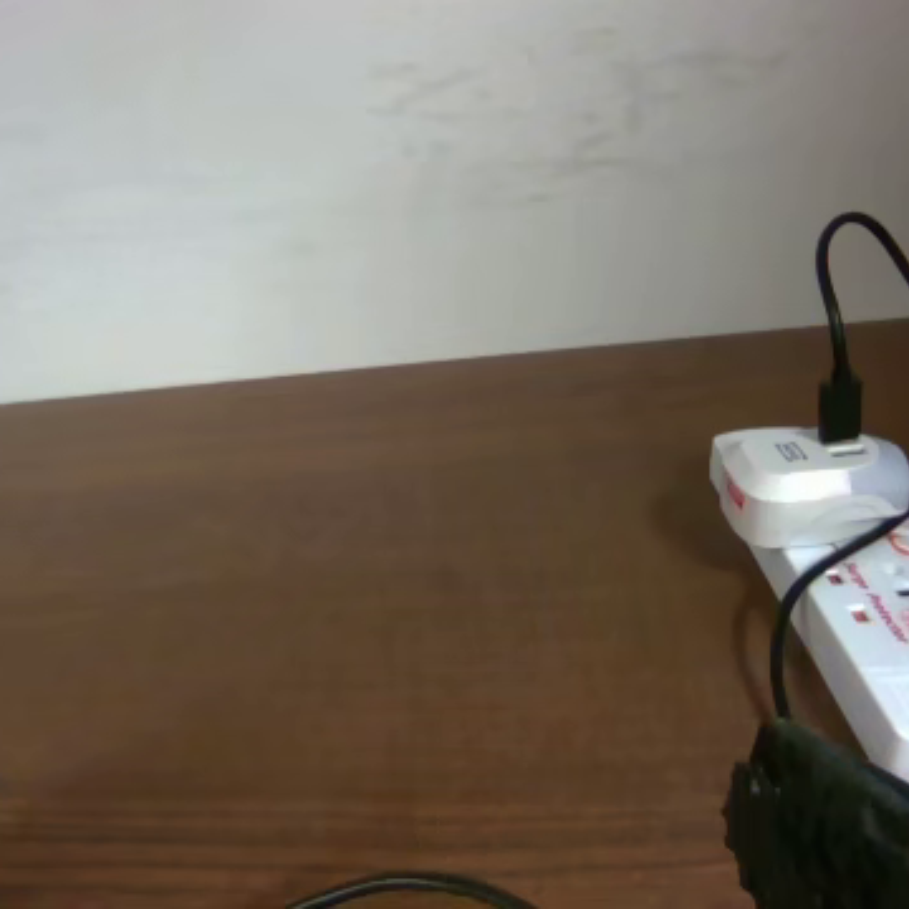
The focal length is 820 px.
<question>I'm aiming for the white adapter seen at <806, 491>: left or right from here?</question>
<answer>Easy: right.</answer>
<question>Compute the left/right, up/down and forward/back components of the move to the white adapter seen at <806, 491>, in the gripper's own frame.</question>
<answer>Move the gripper 0.180 m to the right, 0.080 m down and 0.224 m forward.</answer>
